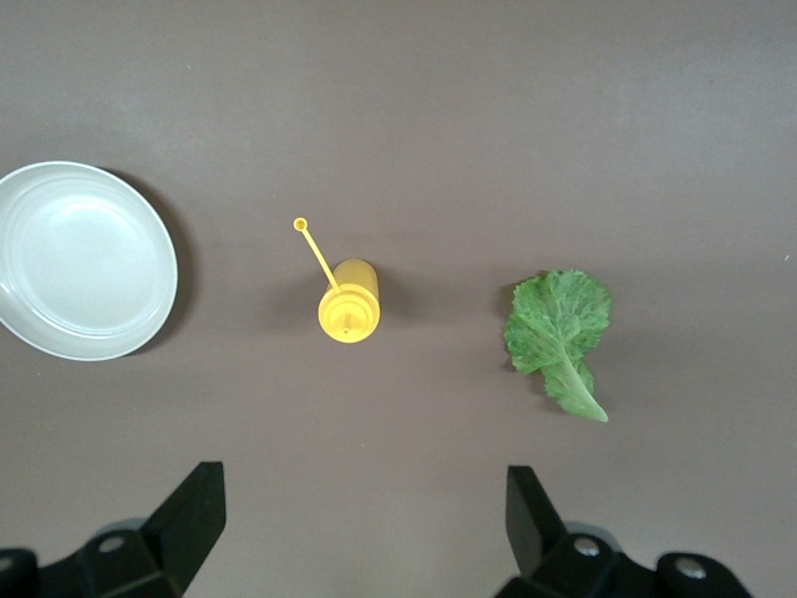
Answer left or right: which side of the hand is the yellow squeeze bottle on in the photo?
Left.
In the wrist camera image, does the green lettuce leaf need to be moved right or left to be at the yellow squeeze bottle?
Left.
